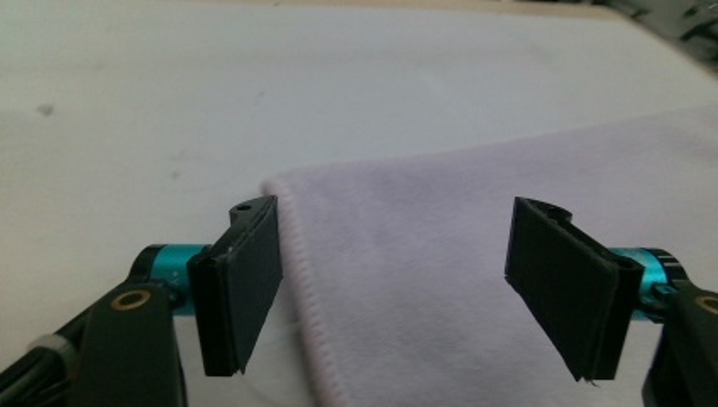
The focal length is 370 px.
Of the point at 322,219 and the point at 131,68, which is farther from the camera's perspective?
the point at 131,68

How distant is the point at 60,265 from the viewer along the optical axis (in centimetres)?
10.7

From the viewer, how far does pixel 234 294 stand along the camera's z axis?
0.067 meters

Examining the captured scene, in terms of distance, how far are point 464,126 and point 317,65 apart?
0.088 meters

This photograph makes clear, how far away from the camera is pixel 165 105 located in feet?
0.515

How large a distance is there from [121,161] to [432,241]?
12.1 centimetres

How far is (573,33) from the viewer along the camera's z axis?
1.101 ft

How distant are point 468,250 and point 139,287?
116 mm

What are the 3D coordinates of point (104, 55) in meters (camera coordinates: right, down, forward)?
(-0.118, -0.069, 0.169)

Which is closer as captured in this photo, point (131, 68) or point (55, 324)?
point (55, 324)

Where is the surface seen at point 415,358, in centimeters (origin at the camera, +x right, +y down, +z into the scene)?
(1.6, 4.4, 10.4)

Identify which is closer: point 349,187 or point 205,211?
point 205,211

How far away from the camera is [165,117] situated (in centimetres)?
15.3

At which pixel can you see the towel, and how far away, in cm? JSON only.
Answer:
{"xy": [410, 265], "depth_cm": 13.6}

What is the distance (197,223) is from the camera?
0.126m

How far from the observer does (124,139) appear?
0.141 metres

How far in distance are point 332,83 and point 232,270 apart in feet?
0.490

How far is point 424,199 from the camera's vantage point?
6.24 inches
